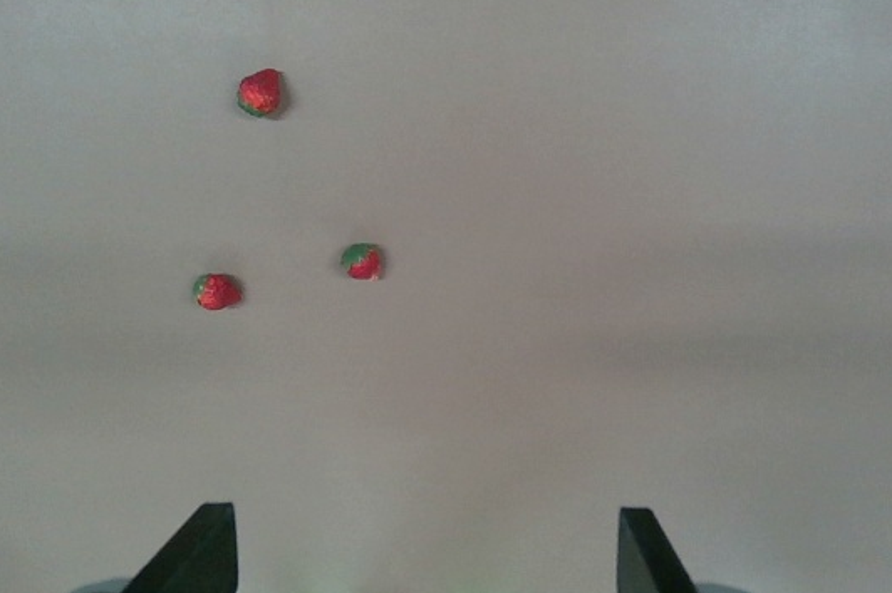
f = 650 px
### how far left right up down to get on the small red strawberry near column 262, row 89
6.0 inches to the left / 6.8 inches up

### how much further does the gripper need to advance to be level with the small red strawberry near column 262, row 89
roughly 14.3 inches

